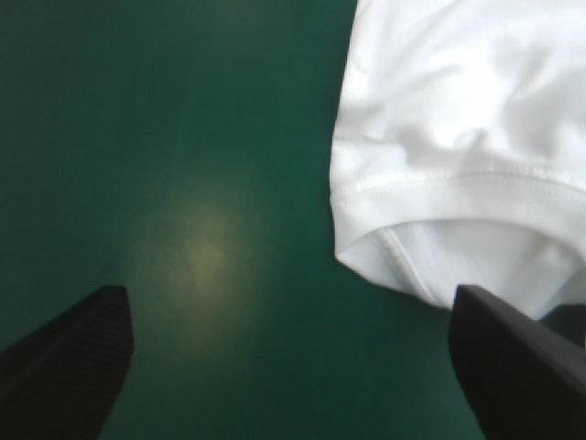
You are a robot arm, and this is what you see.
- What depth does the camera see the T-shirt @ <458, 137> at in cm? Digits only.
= 21.3
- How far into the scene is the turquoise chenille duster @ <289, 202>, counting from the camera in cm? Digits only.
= Not found.
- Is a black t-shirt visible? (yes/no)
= No.
